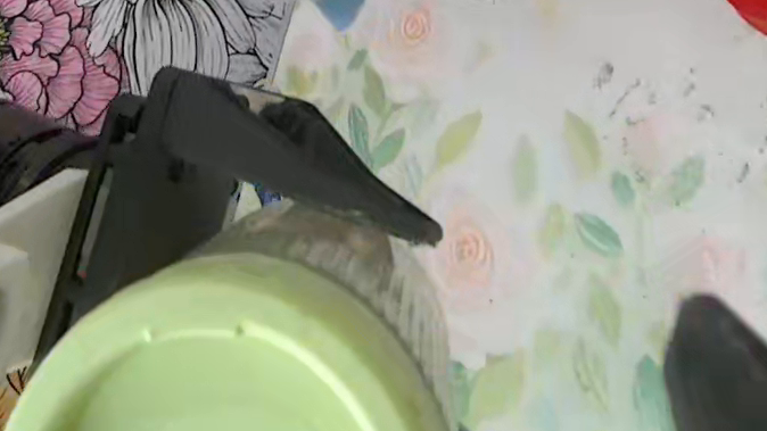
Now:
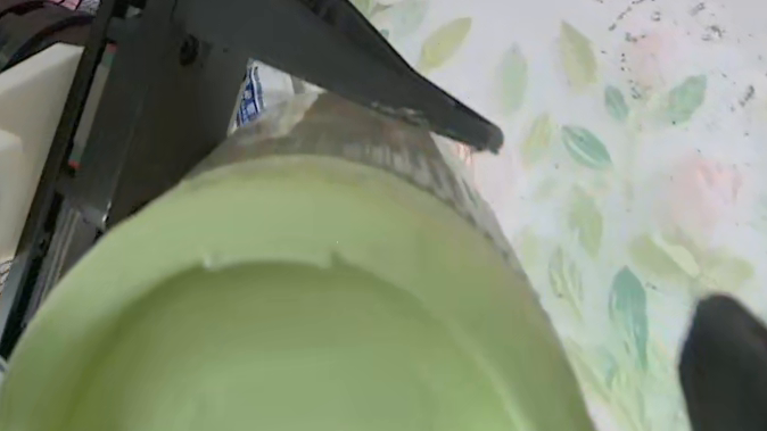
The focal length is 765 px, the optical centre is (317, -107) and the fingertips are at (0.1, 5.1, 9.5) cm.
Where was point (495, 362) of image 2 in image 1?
[360, 404]
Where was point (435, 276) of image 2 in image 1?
[318, 342]
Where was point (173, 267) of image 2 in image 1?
[124, 345]
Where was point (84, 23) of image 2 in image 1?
[91, 148]
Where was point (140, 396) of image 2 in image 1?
out of view
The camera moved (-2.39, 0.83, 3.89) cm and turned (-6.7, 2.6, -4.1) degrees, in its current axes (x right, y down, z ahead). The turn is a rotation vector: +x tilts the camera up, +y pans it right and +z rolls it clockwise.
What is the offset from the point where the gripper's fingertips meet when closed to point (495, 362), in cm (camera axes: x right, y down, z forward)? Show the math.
Same point in image 1: (360, 404)
Lens distortion: small
With the camera's turn undone = (360, 404) rotated by (6.7, -2.6, 4.1) degrees = (292, 284)
Parallax in x = 292 − 495 = -203 px
Pixels from centre = 292 − 317 = -25 px
Depth = (focal length × move right − pixels from centre × move ahead) / parallax = (765 × (-2.39) − (-25) × 3.89) / (-203) = (-1828.35 − (-97.25)) / (-203) = -1731.1 / (-203) = 8.5 cm
Right of the camera ≈ 2.0 cm
Down from the camera ≈ 4.9 cm
Offset = (right, down, depth) − fingertips = (2.0, 4.9, 8.5) − (0.1, 5.1, 9.5) = (1.9, -0.2, -1.0) cm
Is that point where the fingertips would close? yes
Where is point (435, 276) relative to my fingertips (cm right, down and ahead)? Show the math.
Same point in image 1: (318, 342)
Lens distortion: small
With the camera's turn undone = (318, 342) rotated by (6.7, -2.6, 4.1) degrees = (257, 228)
Parallax in x = 257 − 435 = -178 px
Pixels from centre = 257 − 317 = -60 px
Depth = (focal length × move right − pixels from centre × move ahead) / parallax = (765 × (-2.39) − (-60) × 3.89) / (-178) = (-1828.35 − (-233.4)) / (-178) = -1594.95 / (-178) = 9.0 cm
Right of the camera ≈ 1.4 cm
Down from the camera ≈ 4.2 cm
Offset = (right, down, depth) − fingertips = (1.4, 4.2, 9.0) − (0.1, 5.1, 9.5) = (1.3, -0.9, -0.5) cm
Is that point where the fingertips would close? maybe
